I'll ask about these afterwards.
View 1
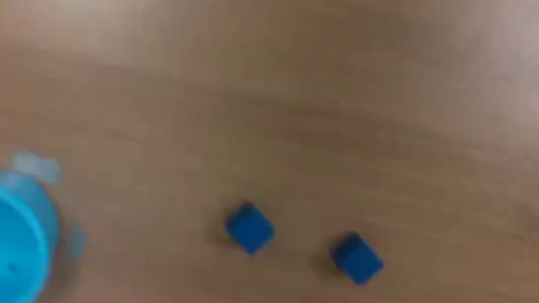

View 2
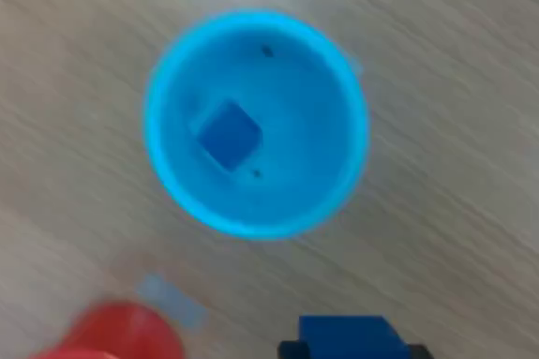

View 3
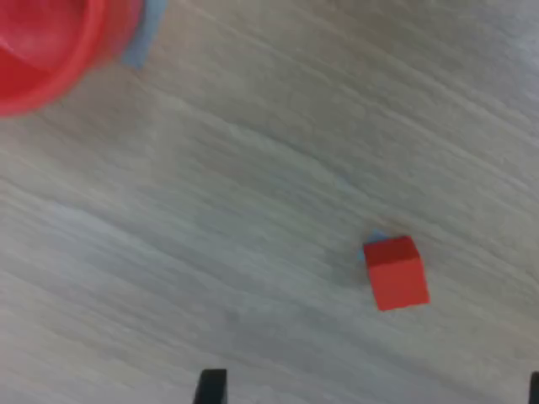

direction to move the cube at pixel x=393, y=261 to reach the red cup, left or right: left
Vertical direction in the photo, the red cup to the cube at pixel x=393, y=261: down.
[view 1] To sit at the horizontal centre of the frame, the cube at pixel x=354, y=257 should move left.
